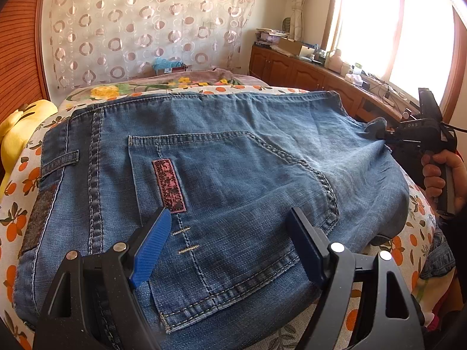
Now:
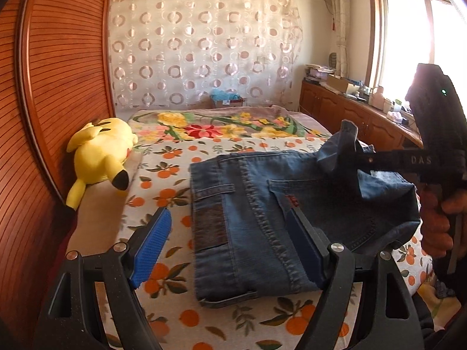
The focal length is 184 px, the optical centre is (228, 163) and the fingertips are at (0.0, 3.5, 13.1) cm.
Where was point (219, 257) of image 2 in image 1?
[26, 268]
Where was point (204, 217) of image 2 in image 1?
[39, 202]
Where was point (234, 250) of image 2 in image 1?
[37, 258]
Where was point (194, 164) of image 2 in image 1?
[51, 130]
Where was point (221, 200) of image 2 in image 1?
[60, 177]
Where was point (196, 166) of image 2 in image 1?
[51, 132]
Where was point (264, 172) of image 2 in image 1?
[129, 126]
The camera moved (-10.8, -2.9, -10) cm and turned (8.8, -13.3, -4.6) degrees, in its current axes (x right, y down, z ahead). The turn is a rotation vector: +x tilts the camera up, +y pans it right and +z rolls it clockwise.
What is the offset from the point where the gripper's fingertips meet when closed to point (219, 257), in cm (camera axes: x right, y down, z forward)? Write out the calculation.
Same point in image 1: (26, 268)
Lens distortion: too large to triangulate
Depth by eye: about 16.7 cm
Right of the camera: about -0.9 cm
Down from the camera: about 9.4 cm
From the fingertips = (right, down, depth) - fingertips = (-0.9, 9.4, 16.7) - (0.0, 3.5, 13.1) = (-0.9, 5.9, 3.6) cm
Would closing now pinch that exact spot? no
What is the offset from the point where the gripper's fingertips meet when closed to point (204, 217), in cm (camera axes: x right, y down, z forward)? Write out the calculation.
Same point in image 1: (39, 202)
Lens distortion: too large to triangulate
Depth by eye: about 21.5 cm
Right of the camera: about -2.8 cm
Down from the camera: about 6.5 cm
From the fingertips = (right, down, depth) - fingertips = (-2.8, 6.5, 21.5) - (0.0, 3.5, 13.1) = (-2.8, 3.0, 8.4) cm
Would closing now pinch that exact spot? no
